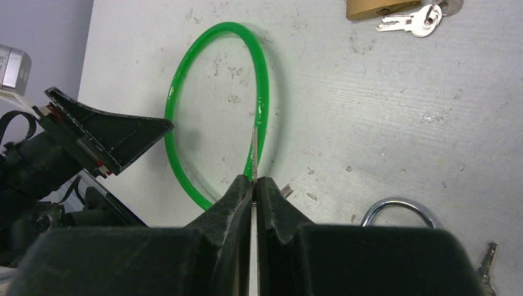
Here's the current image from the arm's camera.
**Question:** Please tell me the depth of the key at (483, 271) as seen from the camera. (Unit: cm)
**Answer:** approx. 17.9 centimeters

**Question:** How far left or right of the fingertips is the key at (483, 271), in cm?
**Answer:** right by 15.5 centimeters

